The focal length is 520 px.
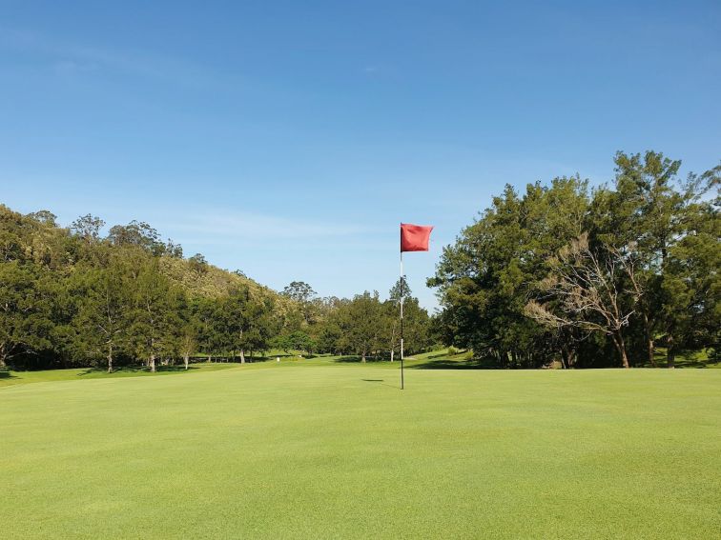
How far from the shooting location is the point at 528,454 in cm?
816

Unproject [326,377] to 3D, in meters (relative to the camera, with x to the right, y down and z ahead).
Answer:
(-1.96, 6.23, 30.03)

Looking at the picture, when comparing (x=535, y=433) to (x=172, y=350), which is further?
(x=172, y=350)

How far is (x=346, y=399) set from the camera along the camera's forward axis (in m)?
16.9

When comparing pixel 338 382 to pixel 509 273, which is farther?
pixel 509 273

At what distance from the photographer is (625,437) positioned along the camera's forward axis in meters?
9.23

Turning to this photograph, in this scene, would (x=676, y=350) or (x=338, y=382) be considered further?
(x=676, y=350)

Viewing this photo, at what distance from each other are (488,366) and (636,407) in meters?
48.2

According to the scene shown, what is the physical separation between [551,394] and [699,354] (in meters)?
38.1

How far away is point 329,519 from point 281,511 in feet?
2.07

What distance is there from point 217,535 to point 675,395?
15049 millimetres

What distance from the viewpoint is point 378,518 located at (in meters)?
5.63

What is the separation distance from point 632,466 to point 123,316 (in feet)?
230

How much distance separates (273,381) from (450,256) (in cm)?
3188

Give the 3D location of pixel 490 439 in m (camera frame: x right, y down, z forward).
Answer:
(2.35, 3.07, 9.39)

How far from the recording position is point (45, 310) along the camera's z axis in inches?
2657

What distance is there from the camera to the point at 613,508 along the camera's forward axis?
573 cm

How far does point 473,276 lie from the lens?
178 ft

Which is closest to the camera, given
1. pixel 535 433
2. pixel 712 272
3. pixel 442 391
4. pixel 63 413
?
pixel 535 433

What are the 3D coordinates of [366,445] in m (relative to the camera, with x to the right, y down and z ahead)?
(0.11, 3.12, 9.22)

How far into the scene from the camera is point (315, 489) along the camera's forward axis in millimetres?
6699

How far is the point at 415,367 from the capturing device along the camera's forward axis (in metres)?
58.5

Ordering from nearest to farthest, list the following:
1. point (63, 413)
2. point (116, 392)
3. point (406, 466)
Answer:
1. point (406, 466)
2. point (63, 413)
3. point (116, 392)
